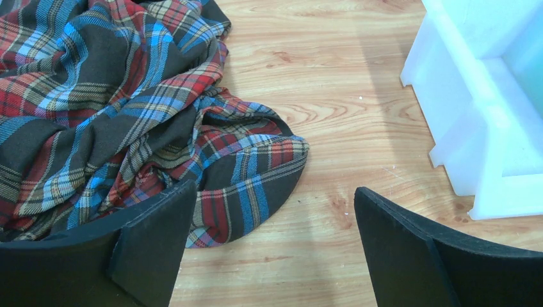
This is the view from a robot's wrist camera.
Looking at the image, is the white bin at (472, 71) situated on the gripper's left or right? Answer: Right.
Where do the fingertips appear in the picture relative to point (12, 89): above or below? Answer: The fingertips appear below point (12, 89) in the picture.
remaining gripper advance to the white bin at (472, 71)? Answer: About 7.3 cm along the axis.
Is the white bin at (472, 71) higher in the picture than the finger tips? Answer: Yes.
